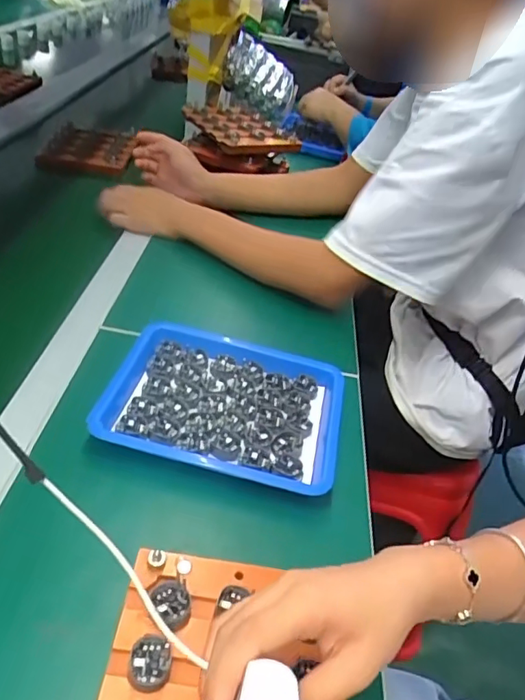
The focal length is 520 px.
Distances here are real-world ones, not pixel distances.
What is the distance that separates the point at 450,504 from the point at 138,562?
0.625m

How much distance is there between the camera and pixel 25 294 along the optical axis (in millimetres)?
1086

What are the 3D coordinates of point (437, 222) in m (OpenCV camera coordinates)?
(0.190, -0.138, 0.568)

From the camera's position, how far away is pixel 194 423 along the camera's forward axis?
0.485m

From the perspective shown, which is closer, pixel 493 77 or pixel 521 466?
pixel 493 77

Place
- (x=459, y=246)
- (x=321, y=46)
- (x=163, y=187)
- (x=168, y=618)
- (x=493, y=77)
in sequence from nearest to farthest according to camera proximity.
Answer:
(x=168, y=618) → (x=493, y=77) → (x=459, y=246) → (x=163, y=187) → (x=321, y=46)

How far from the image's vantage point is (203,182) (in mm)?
830

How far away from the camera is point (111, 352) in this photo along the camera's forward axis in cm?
57.1

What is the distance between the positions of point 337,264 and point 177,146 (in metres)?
0.352

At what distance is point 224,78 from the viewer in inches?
41.73

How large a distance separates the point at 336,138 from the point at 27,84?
0.723 m

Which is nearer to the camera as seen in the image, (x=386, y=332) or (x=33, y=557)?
(x=33, y=557)

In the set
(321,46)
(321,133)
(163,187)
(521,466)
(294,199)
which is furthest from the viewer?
(321,46)

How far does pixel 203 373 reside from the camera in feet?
1.761

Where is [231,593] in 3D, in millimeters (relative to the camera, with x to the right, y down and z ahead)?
(-22, 169, 363)

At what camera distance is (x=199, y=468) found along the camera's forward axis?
439 mm

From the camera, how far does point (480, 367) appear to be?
2.337 ft

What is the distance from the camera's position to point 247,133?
35.12 inches

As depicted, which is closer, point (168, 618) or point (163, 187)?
point (168, 618)

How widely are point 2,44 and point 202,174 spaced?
98.5 centimetres

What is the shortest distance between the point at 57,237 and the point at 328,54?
933 millimetres

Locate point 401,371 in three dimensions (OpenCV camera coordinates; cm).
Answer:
(19.6, 3.0, 73.5)

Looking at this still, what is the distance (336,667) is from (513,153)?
51.3 cm
